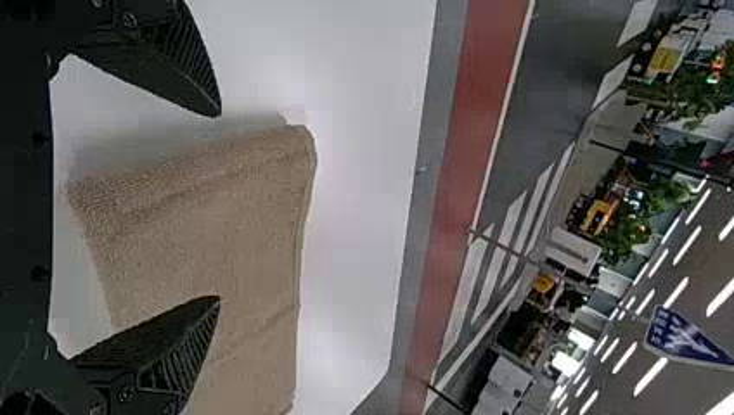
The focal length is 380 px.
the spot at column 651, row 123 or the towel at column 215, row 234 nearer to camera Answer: the towel at column 215, row 234
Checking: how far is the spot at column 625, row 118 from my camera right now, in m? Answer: 7.96 m
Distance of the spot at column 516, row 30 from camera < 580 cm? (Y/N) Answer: Y
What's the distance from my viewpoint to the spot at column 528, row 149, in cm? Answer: 404 cm
